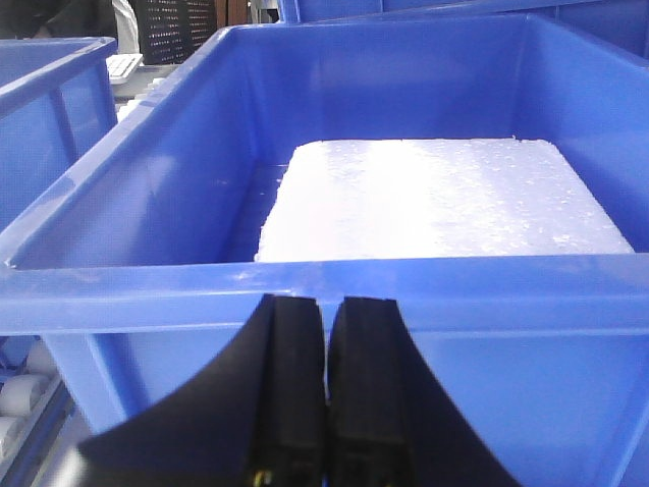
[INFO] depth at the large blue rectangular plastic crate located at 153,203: 12 inches
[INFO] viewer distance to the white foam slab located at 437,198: 15 inches
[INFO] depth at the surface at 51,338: 7 inches
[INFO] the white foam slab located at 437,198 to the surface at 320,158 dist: 5 inches
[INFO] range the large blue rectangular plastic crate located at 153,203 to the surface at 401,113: 15 inches
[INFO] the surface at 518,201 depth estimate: 15 inches
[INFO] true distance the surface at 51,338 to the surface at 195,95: 10 inches
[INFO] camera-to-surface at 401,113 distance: 23 inches
